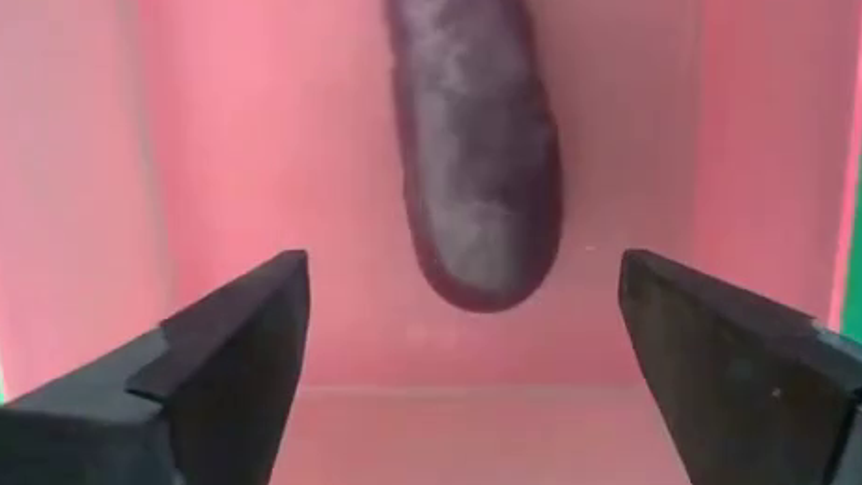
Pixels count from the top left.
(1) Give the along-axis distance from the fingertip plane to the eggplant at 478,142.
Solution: 5.4 centimetres or so.
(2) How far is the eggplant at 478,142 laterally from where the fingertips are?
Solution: Roughly 0.7 centimetres to the right.
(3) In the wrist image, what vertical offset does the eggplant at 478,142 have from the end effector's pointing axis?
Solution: Just 1.2 centimetres up.
